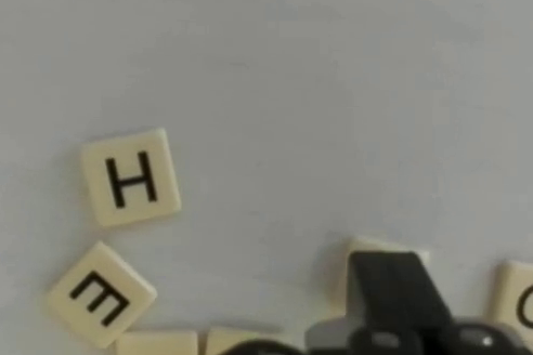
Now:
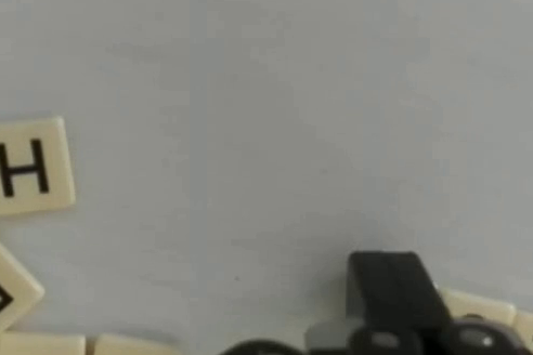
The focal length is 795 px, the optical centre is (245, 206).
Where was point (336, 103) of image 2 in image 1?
[417, 95]
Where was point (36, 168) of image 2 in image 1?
[144, 178]
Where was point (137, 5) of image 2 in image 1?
[226, 19]
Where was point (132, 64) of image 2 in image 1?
[225, 74]
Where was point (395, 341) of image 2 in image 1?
on the gripper
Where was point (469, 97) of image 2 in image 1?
out of view
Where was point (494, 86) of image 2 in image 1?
out of view
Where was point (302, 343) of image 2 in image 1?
on the gripper
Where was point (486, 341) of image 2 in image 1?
on the gripper
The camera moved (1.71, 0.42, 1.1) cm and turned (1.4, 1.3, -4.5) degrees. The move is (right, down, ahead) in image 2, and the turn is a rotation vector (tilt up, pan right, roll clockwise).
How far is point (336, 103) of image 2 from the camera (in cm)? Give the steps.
Same point in image 1: (417, 95)
Lens distortion: small
With the camera's turn undone = (417, 95) rotated by (-1.4, -1.3, 4.5) degrees = (405, 128)
Shift in x = 405 − 336 = 69 px
Pixels from centre = 405 − 245 = 160 px
Depth = (focal length × move right − pixels from centre × move ahead) ÷ shift = (795 × 1.71 − 160 × 1.1) ÷ 69 = (1359.45 − 176) ÷ 69 = 1183.45 ÷ 69 = 17.2 cm
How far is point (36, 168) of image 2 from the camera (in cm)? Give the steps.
Same point in image 1: (144, 178)
Lens distortion: small
With the camera's turn undone = (144, 178) rotated by (-1.4, -1.3, 4.5) degrees = (127, 189)
Shift in x = 127 − 36 = 91 px
Pixels from centre = 127 − 245 = -118 px
Depth = (focal length × move right − pixels from centre × move ahead) ÷ shift = (795 × 1.71 − (-118) × 1.1) ÷ 91 = (1359.45 − (-129.8)) ÷ 91 = 1489.25 ÷ 91 = 16.4 cm
